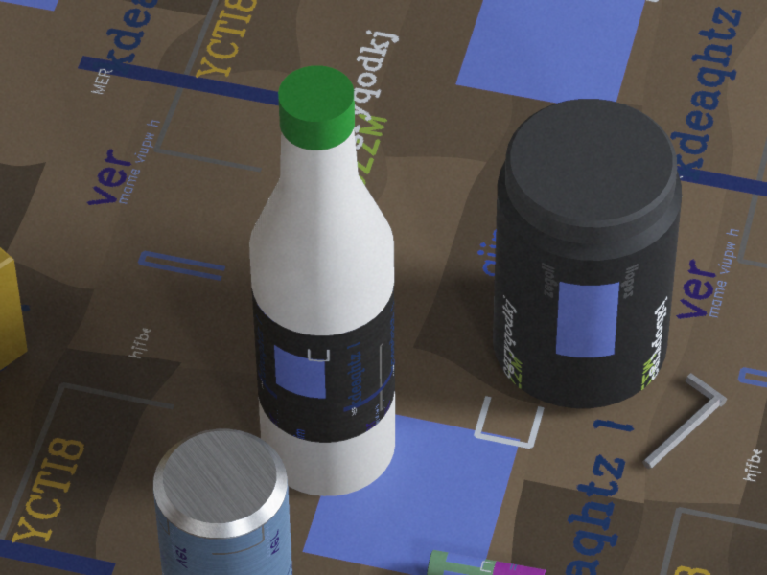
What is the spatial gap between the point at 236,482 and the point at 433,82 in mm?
371

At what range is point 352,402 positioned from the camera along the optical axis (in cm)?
140.5

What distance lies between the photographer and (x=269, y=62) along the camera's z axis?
1619mm

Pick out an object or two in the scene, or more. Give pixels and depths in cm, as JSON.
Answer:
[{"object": "hex key", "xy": [690, 423], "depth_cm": 147.2}, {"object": "jar", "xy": [585, 253], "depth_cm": 139.5}]

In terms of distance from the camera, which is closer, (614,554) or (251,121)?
(614,554)

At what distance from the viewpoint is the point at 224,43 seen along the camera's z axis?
162.7 centimetres

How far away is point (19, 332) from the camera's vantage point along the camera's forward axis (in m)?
1.49

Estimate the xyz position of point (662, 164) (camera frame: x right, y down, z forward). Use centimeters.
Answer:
(11.9, -5.3, 140.2)

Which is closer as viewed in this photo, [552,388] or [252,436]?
[252,436]

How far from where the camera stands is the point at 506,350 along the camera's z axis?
1.48m

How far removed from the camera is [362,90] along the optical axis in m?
1.61

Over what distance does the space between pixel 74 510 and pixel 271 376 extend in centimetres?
11.7

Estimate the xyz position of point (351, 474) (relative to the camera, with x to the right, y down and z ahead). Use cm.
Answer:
(-1.4, 8.2, 144.5)

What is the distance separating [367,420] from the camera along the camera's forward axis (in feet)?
4.66

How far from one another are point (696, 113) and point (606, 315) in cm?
20.4

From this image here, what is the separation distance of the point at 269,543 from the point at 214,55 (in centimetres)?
38.9

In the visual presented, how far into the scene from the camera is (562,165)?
140.2 cm

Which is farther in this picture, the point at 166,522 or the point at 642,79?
the point at 642,79
